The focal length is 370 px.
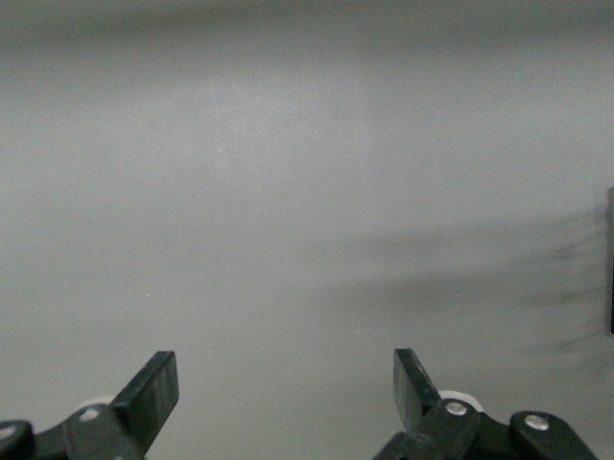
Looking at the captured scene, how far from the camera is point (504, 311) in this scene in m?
0.553

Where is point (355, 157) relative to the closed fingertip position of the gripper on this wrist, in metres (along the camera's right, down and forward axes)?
(0.074, -0.170, 0.358)

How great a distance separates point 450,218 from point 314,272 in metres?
0.212

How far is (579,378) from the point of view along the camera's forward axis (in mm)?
566

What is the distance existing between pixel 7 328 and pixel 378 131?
65.9 cm

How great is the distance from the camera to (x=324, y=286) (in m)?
0.558

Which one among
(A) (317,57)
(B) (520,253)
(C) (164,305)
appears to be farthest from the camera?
(C) (164,305)

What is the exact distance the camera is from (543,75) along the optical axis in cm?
49.2

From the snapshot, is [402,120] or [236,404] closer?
[402,120]

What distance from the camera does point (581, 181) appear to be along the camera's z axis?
0.514 m

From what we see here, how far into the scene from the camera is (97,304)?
58.1 cm

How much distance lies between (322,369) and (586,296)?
0.408 meters

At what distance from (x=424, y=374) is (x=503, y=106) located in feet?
1.604

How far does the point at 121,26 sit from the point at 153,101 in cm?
10.6

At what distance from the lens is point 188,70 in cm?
51.1

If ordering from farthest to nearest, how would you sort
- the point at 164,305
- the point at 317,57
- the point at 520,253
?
the point at 164,305
the point at 520,253
the point at 317,57

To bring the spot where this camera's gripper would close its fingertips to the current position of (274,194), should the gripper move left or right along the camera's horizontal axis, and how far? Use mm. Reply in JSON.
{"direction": "left", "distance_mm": 40}

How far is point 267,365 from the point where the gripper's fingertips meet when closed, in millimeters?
450

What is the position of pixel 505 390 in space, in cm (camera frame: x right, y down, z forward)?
(30.4, 24.4, 57.5)

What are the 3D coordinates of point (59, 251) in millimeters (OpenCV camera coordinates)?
(-385, 27, 568)

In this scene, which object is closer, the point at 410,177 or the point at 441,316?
the point at 410,177

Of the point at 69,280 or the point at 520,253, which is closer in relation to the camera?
the point at 520,253

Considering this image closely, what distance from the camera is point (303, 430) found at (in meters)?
0.604

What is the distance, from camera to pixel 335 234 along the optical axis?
0.543 m

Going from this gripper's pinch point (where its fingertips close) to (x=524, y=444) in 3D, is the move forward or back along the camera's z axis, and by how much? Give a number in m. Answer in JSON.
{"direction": "back", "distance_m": 0.073}

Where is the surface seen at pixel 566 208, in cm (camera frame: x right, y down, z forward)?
(36.3, -3.7, 52.2)

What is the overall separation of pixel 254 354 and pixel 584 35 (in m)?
0.639
